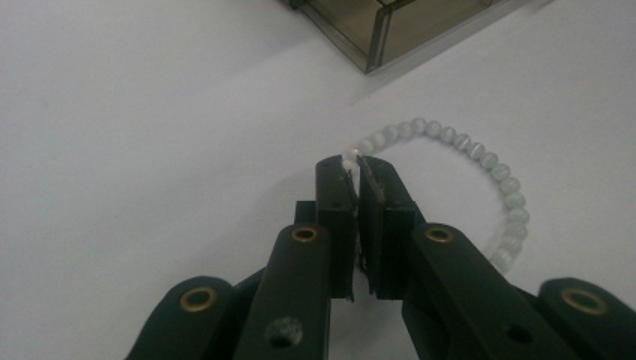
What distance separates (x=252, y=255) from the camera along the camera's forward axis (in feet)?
0.341

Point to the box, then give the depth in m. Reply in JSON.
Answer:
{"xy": [390, 30], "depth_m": 0.128}

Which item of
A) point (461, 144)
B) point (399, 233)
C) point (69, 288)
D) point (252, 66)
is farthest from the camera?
point (252, 66)

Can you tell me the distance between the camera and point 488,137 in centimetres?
12.4

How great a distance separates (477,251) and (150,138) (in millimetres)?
122

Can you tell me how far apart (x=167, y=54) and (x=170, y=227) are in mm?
91

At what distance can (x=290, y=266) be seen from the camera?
6.1cm

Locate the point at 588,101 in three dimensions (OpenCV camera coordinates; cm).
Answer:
(11.0, -3.2, 13.1)

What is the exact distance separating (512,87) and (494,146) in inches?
1.34

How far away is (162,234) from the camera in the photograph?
0.357 feet

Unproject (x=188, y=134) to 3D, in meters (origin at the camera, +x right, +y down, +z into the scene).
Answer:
(-0.052, -0.018, 0.130)

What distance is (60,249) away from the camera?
10.7 centimetres

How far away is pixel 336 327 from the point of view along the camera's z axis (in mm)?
92

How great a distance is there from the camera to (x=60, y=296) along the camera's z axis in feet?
0.327

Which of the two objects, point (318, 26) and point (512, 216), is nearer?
point (512, 216)

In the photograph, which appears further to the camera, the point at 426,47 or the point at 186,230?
the point at 426,47

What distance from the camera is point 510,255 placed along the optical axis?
10.1 centimetres
